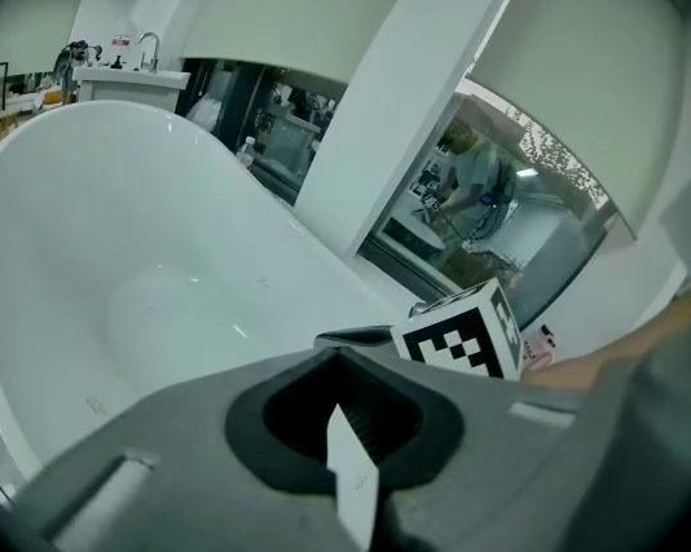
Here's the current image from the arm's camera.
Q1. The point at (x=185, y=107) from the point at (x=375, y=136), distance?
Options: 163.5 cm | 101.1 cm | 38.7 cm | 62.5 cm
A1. 163.5 cm

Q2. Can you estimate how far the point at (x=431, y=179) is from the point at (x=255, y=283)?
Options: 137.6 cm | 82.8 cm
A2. 82.8 cm

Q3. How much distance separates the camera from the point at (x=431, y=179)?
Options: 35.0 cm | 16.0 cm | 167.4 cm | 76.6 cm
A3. 76.6 cm

